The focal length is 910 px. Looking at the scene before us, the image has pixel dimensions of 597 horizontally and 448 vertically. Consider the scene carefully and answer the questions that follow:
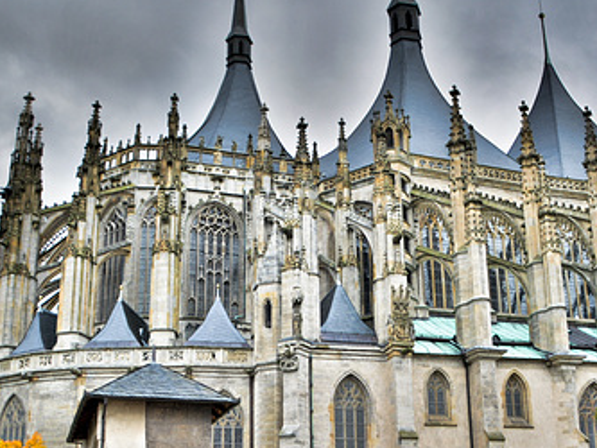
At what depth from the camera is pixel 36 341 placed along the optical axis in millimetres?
36927

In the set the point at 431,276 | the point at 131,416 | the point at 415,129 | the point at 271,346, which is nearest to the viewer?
the point at 131,416

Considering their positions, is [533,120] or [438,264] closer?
[438,264]

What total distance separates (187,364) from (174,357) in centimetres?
52

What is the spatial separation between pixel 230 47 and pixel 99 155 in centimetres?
1799

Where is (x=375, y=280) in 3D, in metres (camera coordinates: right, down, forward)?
(2.93, 2.14, 34.31)

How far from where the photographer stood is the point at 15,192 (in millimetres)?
42903

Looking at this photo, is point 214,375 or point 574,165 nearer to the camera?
point 214,375

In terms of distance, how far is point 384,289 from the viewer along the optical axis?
33.7 metres

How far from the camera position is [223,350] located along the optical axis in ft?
107

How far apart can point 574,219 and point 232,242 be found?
17.6 metres

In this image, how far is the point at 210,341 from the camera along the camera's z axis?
1325 inches

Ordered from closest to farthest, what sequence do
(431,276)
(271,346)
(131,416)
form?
(131,416), (271,346), (431,276)

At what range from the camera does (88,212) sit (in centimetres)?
3947

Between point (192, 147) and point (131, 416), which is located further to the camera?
point (192, 147)

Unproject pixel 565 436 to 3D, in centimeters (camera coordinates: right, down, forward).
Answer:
(1015, 807, 3379)

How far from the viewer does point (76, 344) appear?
1429 inches

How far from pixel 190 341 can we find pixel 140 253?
945 centimetres

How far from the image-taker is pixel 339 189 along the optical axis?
39581mm

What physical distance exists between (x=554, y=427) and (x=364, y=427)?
7891 millimetres

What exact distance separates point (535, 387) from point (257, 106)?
87.4ft

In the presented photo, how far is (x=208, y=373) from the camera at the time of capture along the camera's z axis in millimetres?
32414

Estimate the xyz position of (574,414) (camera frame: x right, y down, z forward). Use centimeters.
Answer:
(1059, 732, 3414)
